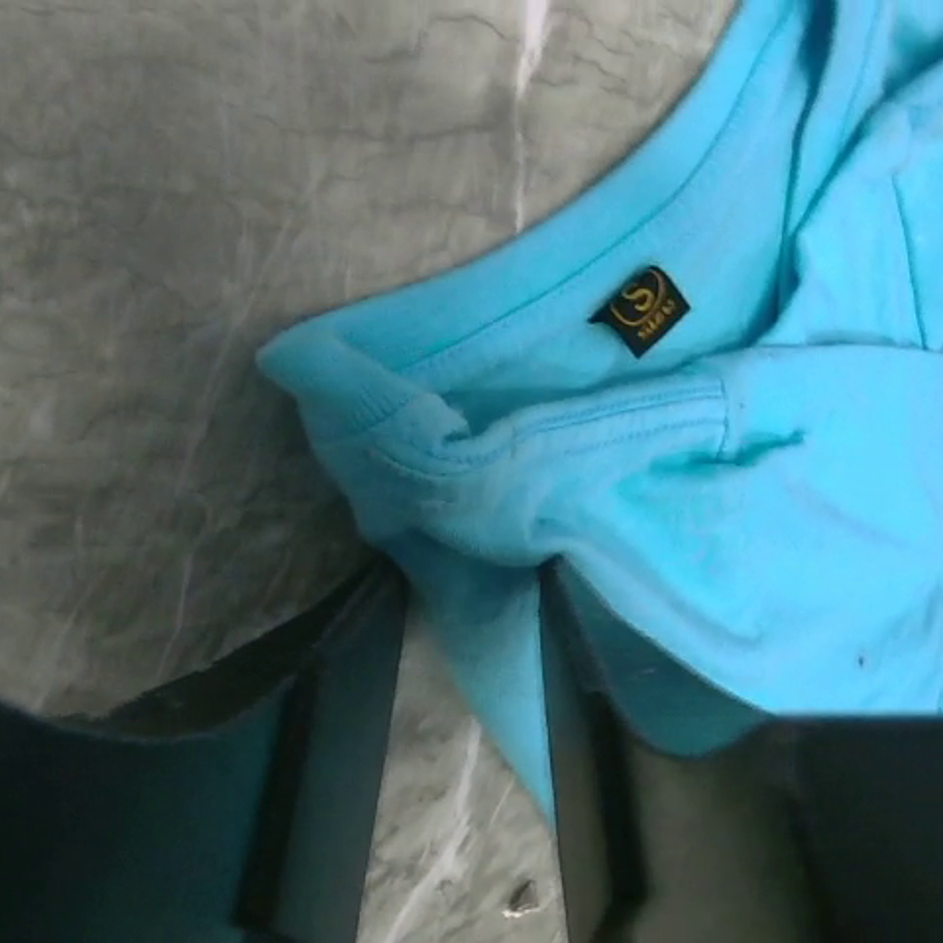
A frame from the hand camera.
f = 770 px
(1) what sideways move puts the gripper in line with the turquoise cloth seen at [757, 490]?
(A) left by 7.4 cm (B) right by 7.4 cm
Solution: (B) right by 7.4 cm
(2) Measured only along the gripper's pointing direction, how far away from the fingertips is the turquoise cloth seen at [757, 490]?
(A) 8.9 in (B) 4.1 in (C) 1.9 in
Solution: (C) 1.9 in
